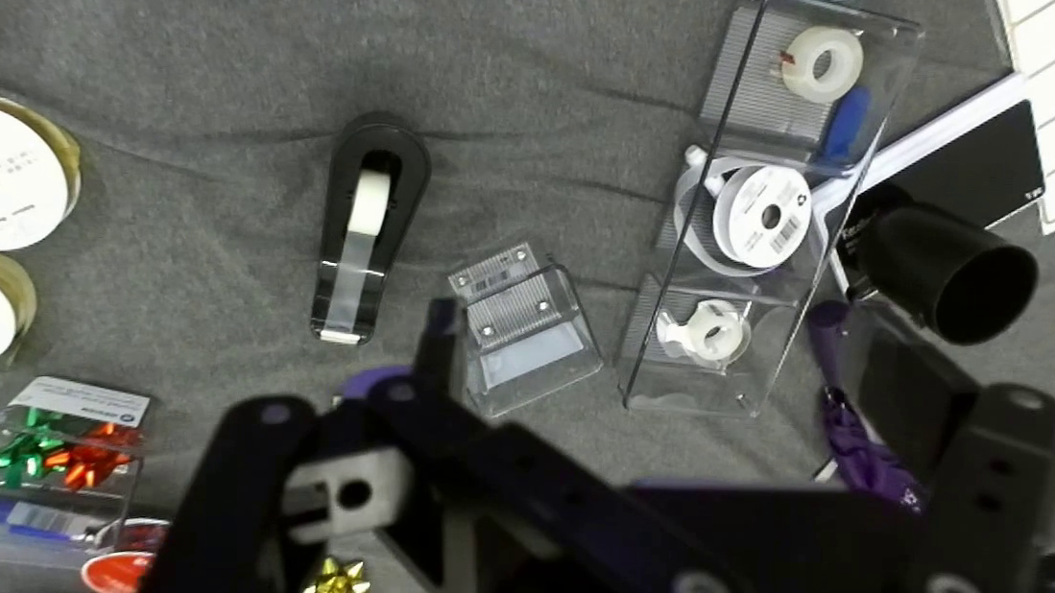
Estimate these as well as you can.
The camera is separated from the pale tape roll by 21 in.
The white ribbon spool seen at [751, 205] lies at a distance from the black cylindrical cup seen at [923, 249] of about 5 in.
As far as I can tell, the black cylindrical cup is 21 in from the camera.
